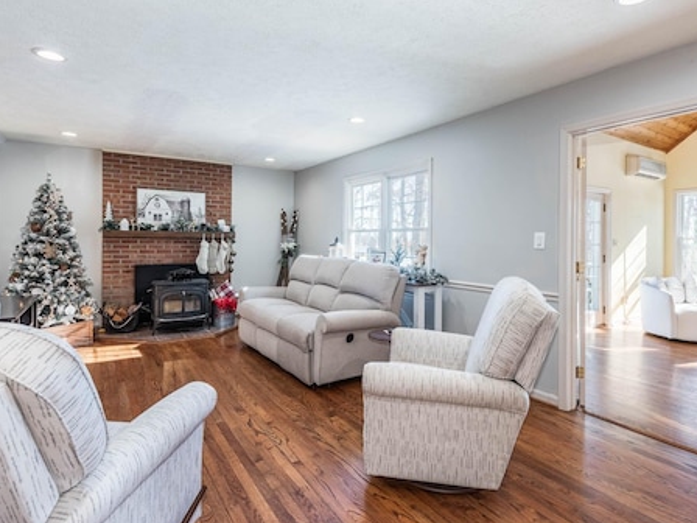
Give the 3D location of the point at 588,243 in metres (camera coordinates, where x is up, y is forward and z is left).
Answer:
(0.26, 6.02, -3.42)

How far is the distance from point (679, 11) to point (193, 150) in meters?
4.98

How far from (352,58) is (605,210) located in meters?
5.03

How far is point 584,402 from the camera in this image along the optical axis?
122 inches

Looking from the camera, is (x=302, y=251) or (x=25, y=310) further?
(x=302, y=251)

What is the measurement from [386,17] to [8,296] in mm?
4645

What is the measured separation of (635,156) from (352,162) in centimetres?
423

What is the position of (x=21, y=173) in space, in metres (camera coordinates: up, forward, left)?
(1.03, 5.24, 3.81)

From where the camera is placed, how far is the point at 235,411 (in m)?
3.03

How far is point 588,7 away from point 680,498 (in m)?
2.36

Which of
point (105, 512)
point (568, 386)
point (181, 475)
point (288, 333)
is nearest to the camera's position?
point (105, 512)

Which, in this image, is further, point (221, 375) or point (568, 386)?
point (221, 375)

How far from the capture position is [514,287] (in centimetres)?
209

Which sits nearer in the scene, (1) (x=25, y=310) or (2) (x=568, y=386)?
(2) (x=568, y=386)

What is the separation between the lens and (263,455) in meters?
2.43

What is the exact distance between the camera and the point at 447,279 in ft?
13.4

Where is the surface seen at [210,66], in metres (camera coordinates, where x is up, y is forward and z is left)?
(1.28, 2.85, 0.89)

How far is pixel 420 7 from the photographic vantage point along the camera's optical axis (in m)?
2.08

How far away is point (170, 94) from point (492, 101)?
8.37 ft

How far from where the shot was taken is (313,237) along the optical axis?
6.51 metres

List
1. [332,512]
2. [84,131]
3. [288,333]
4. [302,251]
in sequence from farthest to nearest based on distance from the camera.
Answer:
[302,251] > [84,131] > [288,333] > [332,512]

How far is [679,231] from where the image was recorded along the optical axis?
6.59 meters

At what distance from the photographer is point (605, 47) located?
2.45 m
